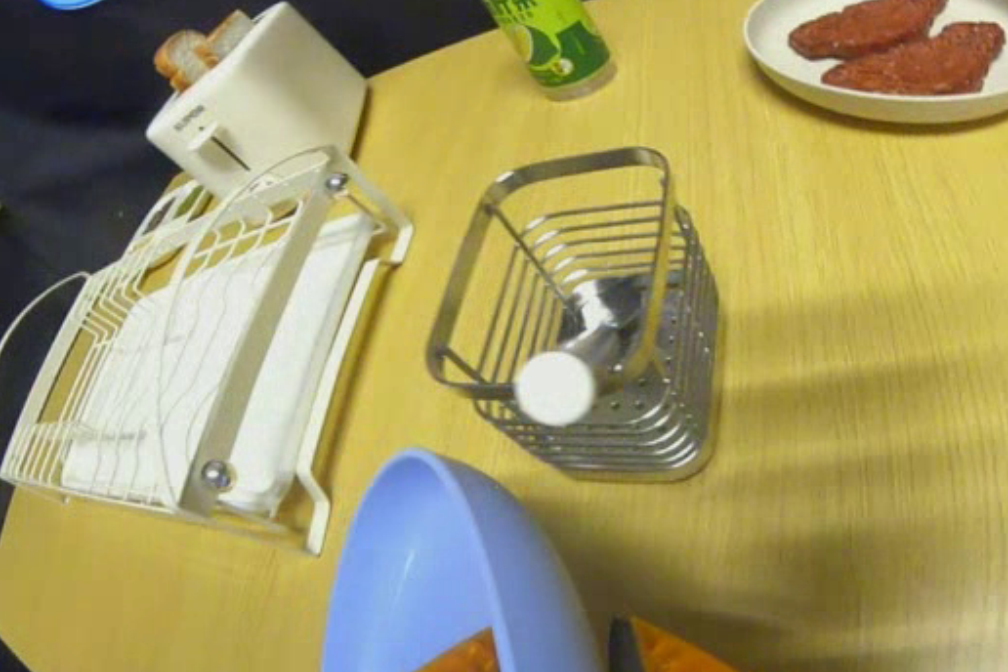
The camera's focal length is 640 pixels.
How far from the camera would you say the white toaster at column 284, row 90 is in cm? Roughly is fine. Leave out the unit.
42
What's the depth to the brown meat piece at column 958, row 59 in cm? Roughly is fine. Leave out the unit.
27
